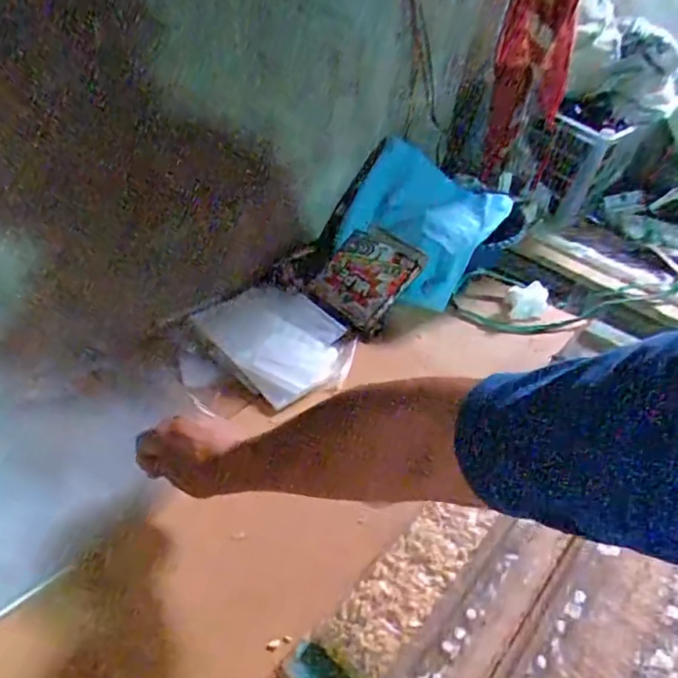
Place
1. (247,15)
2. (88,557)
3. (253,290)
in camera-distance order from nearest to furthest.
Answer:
(88,557)
(247,15)
(253,290)

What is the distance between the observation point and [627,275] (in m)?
1.017

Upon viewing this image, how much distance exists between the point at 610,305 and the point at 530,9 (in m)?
0.476

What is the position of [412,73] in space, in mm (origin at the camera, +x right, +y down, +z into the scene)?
(125, -447, 961)

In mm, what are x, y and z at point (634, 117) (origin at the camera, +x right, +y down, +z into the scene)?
(529, -398, 1022)

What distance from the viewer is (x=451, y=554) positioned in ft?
1.797

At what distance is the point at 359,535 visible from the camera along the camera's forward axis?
714 mm

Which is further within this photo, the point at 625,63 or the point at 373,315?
the point at 625,63

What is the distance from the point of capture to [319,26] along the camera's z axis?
721 mm

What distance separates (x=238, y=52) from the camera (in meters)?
0.766

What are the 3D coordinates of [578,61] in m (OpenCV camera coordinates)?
(0.419, -0.486, 0.998)

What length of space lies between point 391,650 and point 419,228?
672 millimetres

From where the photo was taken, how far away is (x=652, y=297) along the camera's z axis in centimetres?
95.0

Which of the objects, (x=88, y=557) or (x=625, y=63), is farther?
(x=625, y=63)

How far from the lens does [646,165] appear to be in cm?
110.7

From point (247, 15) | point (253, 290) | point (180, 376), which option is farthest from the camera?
point (253, 290)

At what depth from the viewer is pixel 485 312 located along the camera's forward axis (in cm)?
100.6

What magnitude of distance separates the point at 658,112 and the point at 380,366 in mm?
706

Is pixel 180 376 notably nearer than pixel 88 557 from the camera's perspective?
No

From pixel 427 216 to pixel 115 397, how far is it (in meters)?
0.578

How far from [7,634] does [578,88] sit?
113.4 centimetres

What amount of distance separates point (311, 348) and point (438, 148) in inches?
27.07

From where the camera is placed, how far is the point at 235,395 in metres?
0.779
